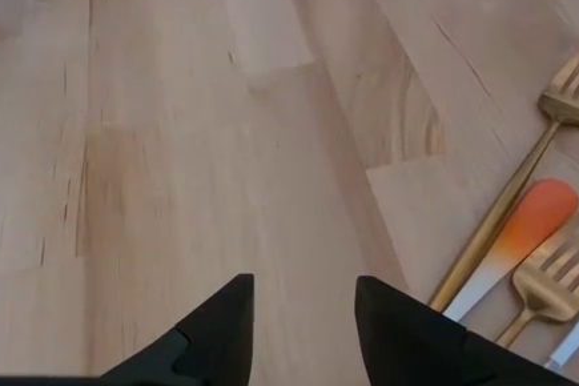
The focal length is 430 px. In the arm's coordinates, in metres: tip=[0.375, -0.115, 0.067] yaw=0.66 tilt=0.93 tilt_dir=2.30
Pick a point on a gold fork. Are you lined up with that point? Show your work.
Gold fork: pixel (567, 268)
Where the gripper would land, going straight down: (317, 371)
Offset right in the picture: about 0.106 m
Offset up in the picture: about 0.037 m
Picture right, in the arm's axes = (cos(yaw), sin(yaw)) = (cos(0.66), sin(0.66)) = (0.790, 0.613)
Picture up, in the arm's axes = (-sin(yaw), cos(yaw)) = (-0.613, 0.790)
Move = offset right * picture right + offset up * picture up = 0.106 * (0.790, 0.613) + 0.037 * (-0.613, 0.790) = (0.061, 0.094) m
Goal = tip + move = (0.375, -0.115) + (0.061, 0.094) = (0.436, -0.021) m
Length of the move = sqrt(0.061^2 + 0.094^2) = 0.112 m
Lined up (within 0.02 m)? 0.112 >= 0.02, so no
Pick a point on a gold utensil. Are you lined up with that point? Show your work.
Gold utensil: pixel (573, 99)
Where the gripper would land, going straight down: (317, 371)
Offset right in the picture: about 0.135 m
Offset up in the picture: about 0.124 m
Picture right, in the arm's axes = (cos(yaw), sin(yaw)) = (cos(0.66), sin(0.66)) = (0.790, 0.613)
Picture up, in the arm's axes = (-sin(yaw), cos(yaw)) = (-0.613, 0.790)
Move = offset right * picture right + offset up * picture up = 0.135 * (0.790, 0.613) + 0.124 * (-0.613, 0.790) = (0.031, 0.181) m
Goal = tip + move = (0.375, -0.115) + (0.031, 0.181) = (0.406, 0.066) m
Length of the move = sqrt(0.031^2 + 0.181^2) = 0.184 m
Lined up (within 0.02 m)? 0.184 >= 0.02, so no
